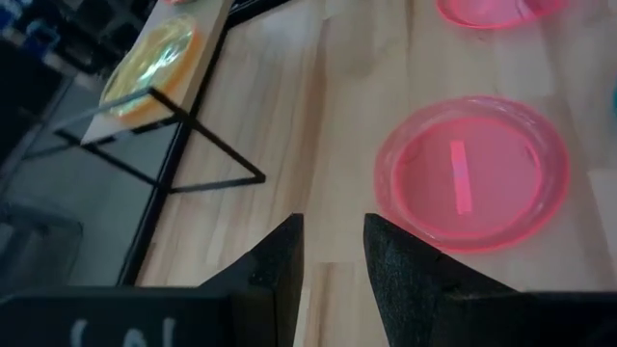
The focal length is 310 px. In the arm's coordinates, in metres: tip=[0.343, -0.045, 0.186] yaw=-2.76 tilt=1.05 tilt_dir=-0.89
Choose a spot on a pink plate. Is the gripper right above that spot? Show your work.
Pink plate: at (472, 167)
Spot straight below the gripper: (434, 326)
Offset right in the picture ≈ 0.065 m
Offset up in the picture ≈ 0.128 m
Picture right, in the arm's axes = (cos(yaw), sin(yaw)) = (cos(-2.76), sin(-2.76)) = (-0.928, -0.372)
Picture up, in the arm's axes = (-sin(yaw), cos(yaw)) = (0.372, -0.928)
Move = offset right · picture right + offset up · picture up = 0.065 · (-0.928, -0.372) + 0.128 · (0.372, -0.928) = (-0.013, -0.143) m
Goal = tip + move = (0.343, -0.045) + (-0.013, -0.143) = (0.330, -0.188) m
Length of the move = √((-0.013)² + (-0.143)²) = 0.144 m
Lined up (within 0.02 m)? 0.144 ≥ 0.02, so no
